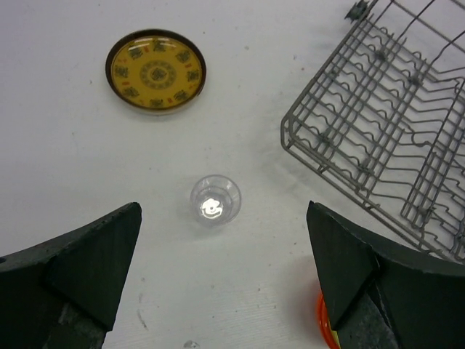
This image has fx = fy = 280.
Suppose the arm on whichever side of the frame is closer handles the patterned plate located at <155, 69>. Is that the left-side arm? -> Yes
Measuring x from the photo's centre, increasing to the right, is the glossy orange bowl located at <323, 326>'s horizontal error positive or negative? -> Positive
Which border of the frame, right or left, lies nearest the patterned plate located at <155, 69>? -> Left
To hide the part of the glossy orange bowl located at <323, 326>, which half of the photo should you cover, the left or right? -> Right
